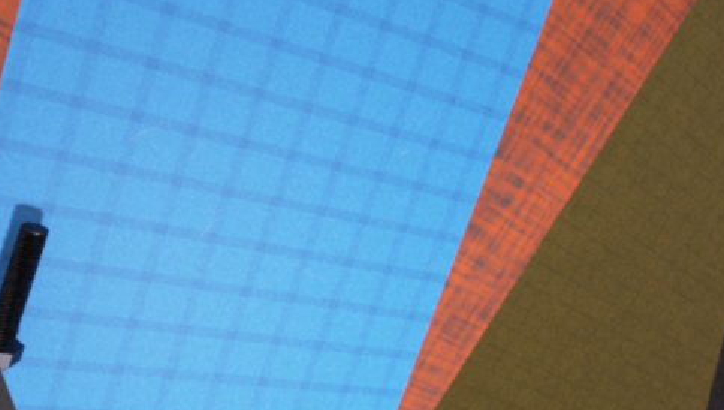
[request] Work out how far point 599,253 is from the camera's viewpoint. [centimeters]
[reply] 148.5 cm
[request] Work out how far point 322,277 is from the camera's viewpoint. [centimeters]
[reply] 44.4 cm
[request] What is the distance between the camera and point 585,139 (centimeters)?
[reply] 47.9 cm
[request] Give me the depth of point 705,65. [centimeters]
[reply] 142.5 cm
[request] I'm trying to tell which is farther from the camera, the bolt located at 17,294 or point 376,313.
[reply] point 376,313
[request] Find the depth of point 250,389. [centimeters]
[reply] 45.2 cm
[request] If I'm looking through this camera, how far away is point 328,187 (centimeters)?
[reply] 42.6 cm
